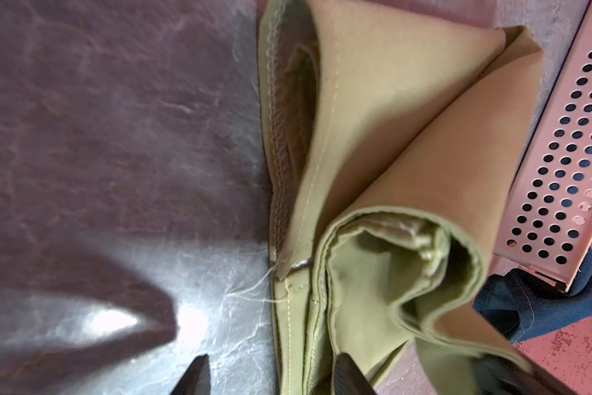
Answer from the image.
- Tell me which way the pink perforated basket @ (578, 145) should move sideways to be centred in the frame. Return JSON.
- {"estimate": "left"}
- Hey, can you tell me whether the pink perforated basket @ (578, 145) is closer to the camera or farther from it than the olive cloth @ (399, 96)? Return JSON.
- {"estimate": "farther"}
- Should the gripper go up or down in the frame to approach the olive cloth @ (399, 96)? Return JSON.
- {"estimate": "up"}
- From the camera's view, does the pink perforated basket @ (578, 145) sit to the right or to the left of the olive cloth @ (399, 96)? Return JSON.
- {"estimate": "right"}
